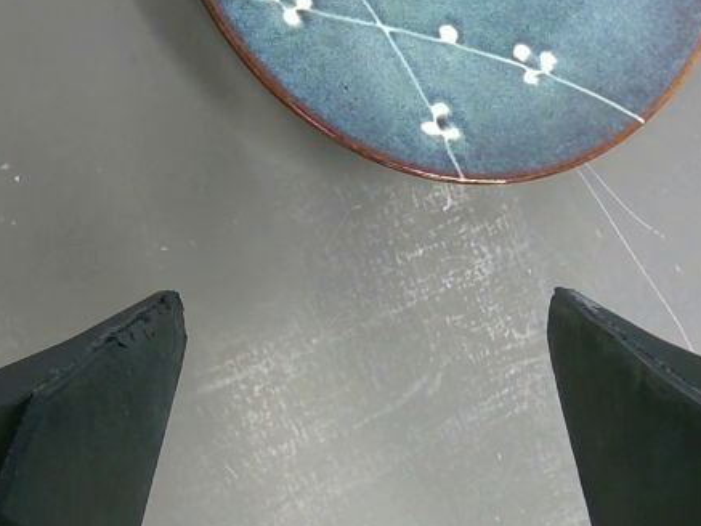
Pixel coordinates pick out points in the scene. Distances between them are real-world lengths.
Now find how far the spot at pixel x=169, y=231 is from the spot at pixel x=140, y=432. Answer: 4.4 inches
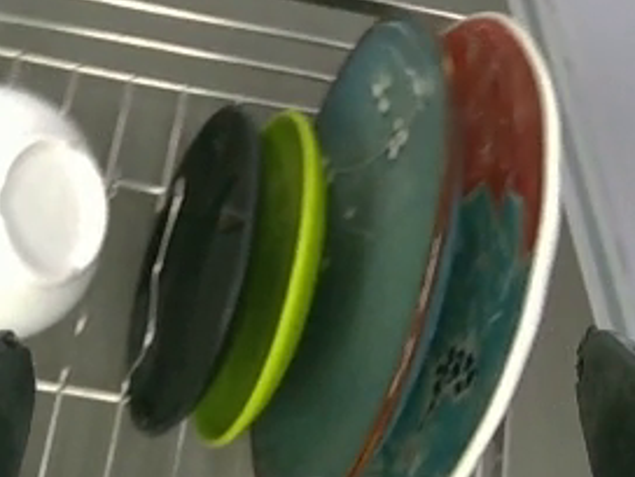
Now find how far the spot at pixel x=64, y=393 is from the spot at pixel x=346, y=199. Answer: 7.0 inches
